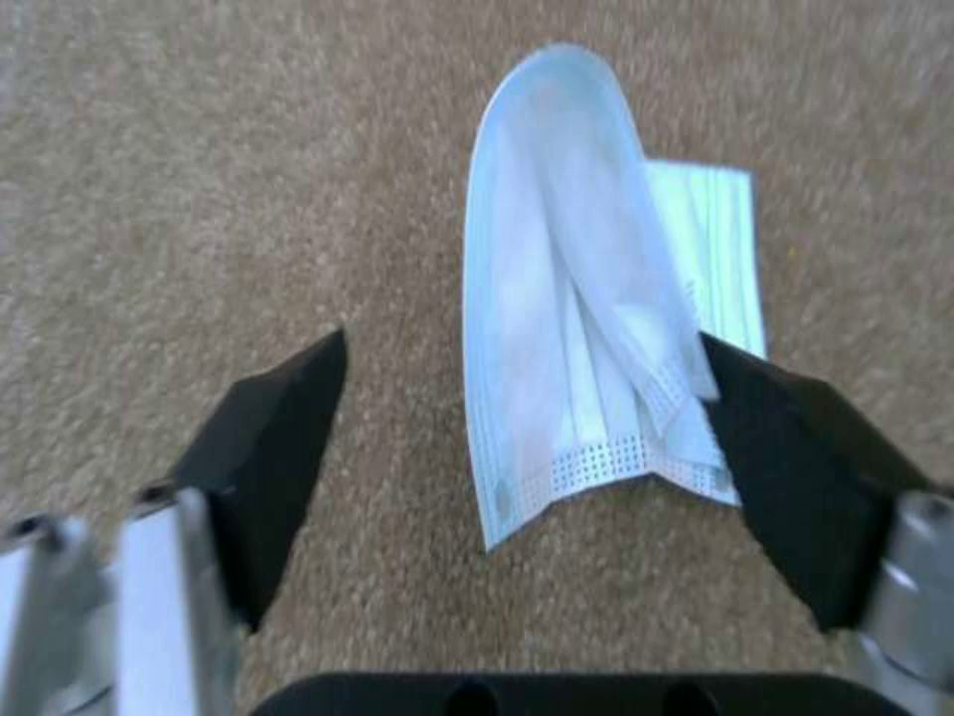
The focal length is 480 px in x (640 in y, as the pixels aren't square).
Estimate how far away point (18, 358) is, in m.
0.16
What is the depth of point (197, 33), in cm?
19.9
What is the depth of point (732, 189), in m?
0.16
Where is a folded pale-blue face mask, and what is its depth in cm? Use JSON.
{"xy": [586, 308], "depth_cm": 15.1}
